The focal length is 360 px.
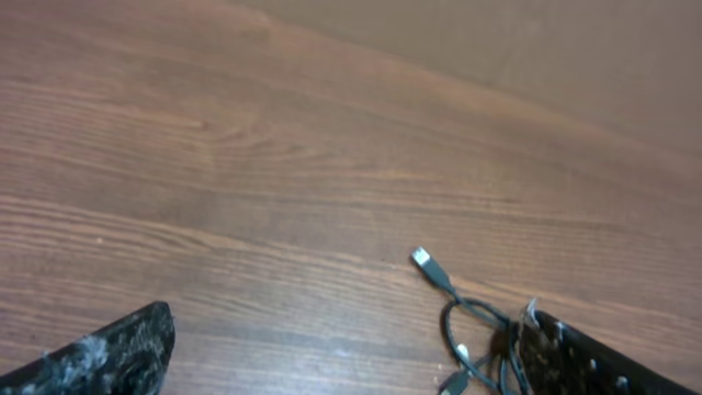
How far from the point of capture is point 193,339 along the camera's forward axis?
0.781 feet

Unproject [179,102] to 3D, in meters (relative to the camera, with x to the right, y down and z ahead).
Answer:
(-0.176, -0.097, 0.360)

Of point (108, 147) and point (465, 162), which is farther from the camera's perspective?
point (465, 162)

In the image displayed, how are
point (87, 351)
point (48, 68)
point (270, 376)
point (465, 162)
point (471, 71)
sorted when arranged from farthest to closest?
point (471, 71) > point (465, 162) > point (48, 68) > point (270, 376) > point (87, 351)

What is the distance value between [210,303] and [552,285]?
0.334 metres

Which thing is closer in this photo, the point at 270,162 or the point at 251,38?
the point at 270,162

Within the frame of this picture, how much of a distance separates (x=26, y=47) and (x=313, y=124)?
284mm

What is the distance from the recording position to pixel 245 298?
26.4 centimetres

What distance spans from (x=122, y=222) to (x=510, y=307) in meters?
0.344

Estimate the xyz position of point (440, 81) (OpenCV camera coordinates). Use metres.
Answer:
(0.138, -0.183, 0.559)

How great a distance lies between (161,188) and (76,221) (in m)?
0.063

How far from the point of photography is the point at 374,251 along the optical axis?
0.326m

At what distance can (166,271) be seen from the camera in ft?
0.847

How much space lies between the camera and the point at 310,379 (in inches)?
9.70

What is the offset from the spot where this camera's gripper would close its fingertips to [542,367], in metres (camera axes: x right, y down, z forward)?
(0.047, 0.007, -0.010)

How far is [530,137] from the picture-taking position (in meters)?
0.542

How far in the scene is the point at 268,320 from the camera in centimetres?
26.0

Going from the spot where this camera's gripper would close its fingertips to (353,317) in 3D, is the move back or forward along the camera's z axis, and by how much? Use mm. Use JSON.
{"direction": "forward", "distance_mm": 188}

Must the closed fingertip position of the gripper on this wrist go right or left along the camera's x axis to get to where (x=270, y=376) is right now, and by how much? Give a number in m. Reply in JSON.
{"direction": "left", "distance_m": 0.054}

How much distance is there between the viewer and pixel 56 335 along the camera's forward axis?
216 mm

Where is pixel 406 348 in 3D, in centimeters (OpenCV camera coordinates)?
(4.3, 11.9, 28.1)

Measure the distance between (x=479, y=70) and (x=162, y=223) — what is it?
523 mm

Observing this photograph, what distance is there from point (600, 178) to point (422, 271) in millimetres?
390

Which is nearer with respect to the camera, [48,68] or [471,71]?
[48,68]

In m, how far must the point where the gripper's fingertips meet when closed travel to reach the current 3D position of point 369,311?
0.204

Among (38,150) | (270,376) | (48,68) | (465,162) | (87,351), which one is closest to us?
(87,351)

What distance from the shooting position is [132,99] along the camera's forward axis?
34.3cm
